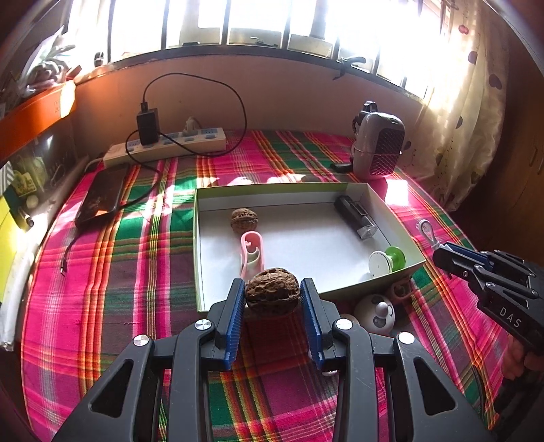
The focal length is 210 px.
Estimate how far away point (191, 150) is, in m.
0.343
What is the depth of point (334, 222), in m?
0.265
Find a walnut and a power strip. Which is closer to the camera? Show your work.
Walnut: at (272, 292), depth ≈ 10.5 cm
Power strip: at (206, 140), depth ≈ 35.2 cm
Compare the depths: 10.5 < 35.2
Closer to the camera: walnut
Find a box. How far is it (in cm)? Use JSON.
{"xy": [306, 238], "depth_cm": 24.0}
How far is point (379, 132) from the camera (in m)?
0.291
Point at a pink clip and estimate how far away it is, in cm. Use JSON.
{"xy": [252, 240], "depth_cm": 21.1}
